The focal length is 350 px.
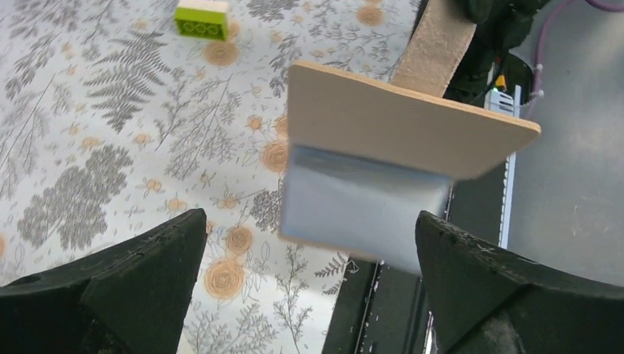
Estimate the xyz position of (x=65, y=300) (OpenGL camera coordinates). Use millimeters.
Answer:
(-47, -23, -66)

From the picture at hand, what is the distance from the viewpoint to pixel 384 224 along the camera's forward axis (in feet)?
0.680

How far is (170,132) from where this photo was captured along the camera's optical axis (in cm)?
41.3

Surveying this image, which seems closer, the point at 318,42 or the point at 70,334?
the point at 70,334

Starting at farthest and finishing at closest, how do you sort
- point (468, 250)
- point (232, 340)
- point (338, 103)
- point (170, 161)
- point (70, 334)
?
point (170, 161), point (232, 340), point (338, 103), point (468, 250), point (70, 334)

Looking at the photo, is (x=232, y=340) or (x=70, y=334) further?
(x=232, y=340)

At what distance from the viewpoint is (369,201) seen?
20.4cm

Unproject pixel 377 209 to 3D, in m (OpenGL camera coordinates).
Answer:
(0.038, -0.019, -0.205)

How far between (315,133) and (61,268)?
124mm

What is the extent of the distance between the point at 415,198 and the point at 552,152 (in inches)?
13.15

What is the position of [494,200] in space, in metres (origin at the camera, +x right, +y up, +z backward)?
(0.210, -0.027, -0.399)

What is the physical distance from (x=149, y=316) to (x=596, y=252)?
461 mm

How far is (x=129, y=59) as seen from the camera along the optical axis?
1.479 feet

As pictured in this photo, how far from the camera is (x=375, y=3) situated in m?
0.515

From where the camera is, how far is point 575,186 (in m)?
0.413

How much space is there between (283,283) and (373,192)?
193 millimetres

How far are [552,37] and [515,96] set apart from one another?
0.136 metres

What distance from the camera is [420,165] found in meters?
0.185

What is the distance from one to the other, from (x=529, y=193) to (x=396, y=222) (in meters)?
0.287

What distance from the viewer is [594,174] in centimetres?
42.0

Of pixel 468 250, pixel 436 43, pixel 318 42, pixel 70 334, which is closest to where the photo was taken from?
pixel 70 334

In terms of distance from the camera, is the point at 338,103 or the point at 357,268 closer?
the point at 338,103

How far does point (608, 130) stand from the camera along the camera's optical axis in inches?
17.59
